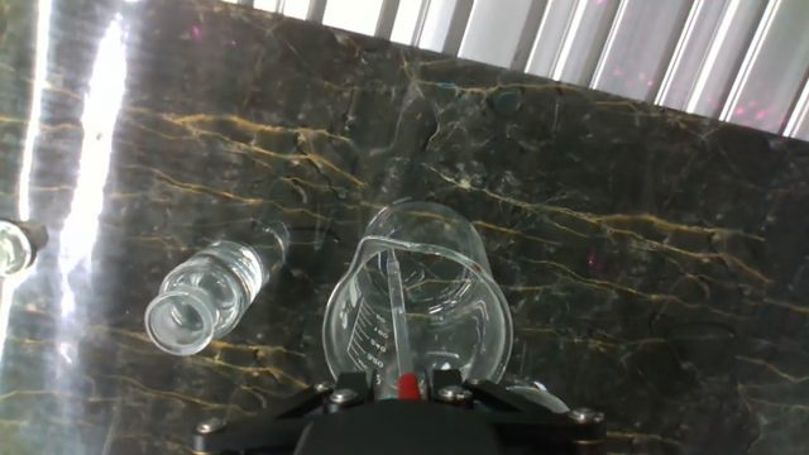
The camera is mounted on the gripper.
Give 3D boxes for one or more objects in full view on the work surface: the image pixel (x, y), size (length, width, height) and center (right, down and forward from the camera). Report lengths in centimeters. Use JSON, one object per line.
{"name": "clear glass bottle", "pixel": [200, 301], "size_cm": [4.7, 4.3, 7.3], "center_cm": [-10.4, 3.5, 32.5]}

